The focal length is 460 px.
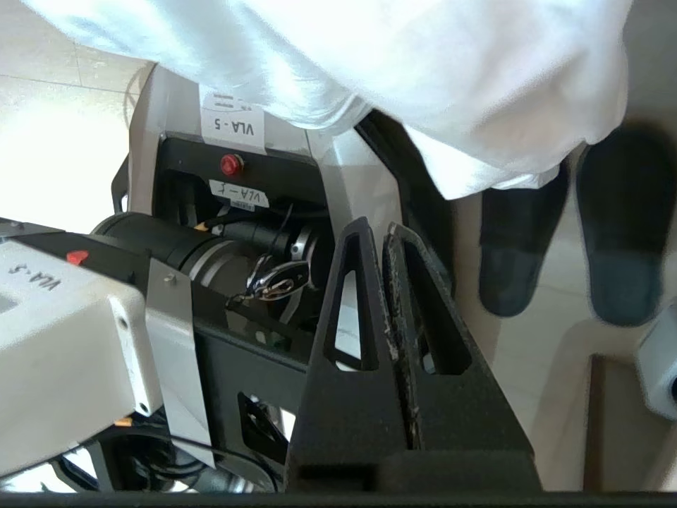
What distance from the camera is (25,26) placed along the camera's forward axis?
104.6 centimetres

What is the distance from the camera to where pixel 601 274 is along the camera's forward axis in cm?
66.7

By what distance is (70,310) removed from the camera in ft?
1.125

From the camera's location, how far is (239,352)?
0.311m

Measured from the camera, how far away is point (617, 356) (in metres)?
0.715

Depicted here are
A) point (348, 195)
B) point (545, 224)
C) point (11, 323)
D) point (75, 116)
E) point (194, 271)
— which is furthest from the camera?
point (75, 116)

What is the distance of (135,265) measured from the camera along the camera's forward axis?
1.304 ft

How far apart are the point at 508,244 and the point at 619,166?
17.8cm

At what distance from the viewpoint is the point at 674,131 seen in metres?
0.578

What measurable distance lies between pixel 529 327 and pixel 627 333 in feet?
0.475

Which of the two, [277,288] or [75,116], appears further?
[75,116]

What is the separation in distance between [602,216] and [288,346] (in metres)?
0.532

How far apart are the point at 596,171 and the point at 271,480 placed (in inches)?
22.20

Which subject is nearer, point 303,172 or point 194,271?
point 194,271

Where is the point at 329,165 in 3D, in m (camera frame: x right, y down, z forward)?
(-0.011, -0.107, 0.552)

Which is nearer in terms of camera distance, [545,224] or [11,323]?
[11,323]

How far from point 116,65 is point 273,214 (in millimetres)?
620

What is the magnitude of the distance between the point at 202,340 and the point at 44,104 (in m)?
1.108

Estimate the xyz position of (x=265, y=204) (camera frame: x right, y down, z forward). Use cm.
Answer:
(-10.0, -6.8, 62.7)

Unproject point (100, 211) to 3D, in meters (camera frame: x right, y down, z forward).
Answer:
(-0.622, -0.111, 1.200)

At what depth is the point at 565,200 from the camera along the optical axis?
65.0cm

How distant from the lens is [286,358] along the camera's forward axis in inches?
11.60

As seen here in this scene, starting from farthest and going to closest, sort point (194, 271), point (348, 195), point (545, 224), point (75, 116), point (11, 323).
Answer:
1. point (75, 116)
2. point (545, 224)
3. point (348, 195)
4. point (194, 271)
5. point (11, 323)
